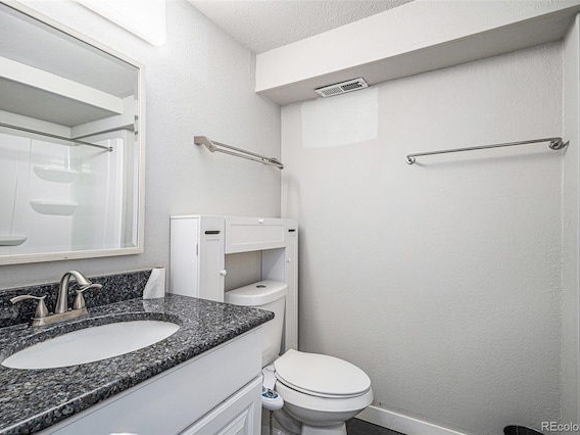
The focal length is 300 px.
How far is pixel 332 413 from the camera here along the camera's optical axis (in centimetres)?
127

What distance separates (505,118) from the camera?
1547mm

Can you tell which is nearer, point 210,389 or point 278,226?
point 210,389

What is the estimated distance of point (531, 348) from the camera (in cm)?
148

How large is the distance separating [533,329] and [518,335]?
71mm

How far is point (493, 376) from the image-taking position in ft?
5.07

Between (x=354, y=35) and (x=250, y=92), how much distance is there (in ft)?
2.24

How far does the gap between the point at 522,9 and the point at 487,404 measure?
6.03ft

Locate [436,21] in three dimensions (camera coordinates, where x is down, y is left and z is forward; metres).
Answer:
(-0.92, -0.69, 1.44)

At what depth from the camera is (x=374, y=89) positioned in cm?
187

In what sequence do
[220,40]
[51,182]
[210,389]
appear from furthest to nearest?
[220,40] > [51,182] > [210,389]

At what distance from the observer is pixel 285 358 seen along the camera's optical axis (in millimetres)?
1592

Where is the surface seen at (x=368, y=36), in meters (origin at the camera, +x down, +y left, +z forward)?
(-0.96, -0.41, 1.60)

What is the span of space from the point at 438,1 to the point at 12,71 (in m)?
1.74

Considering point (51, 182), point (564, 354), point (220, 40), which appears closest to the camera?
point (51, 182)

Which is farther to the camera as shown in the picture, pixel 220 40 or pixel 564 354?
pixel 220 40

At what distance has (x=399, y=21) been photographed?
5.00ft

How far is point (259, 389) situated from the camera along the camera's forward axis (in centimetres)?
100

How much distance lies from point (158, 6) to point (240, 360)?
1458 millimetres

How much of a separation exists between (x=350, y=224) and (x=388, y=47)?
3.24 ft

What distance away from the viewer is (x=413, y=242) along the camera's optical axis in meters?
1.74

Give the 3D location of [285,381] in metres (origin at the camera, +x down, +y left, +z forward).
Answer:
(0.75, 0.02, 1.38)

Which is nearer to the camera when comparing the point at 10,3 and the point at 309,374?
the point at 10,3
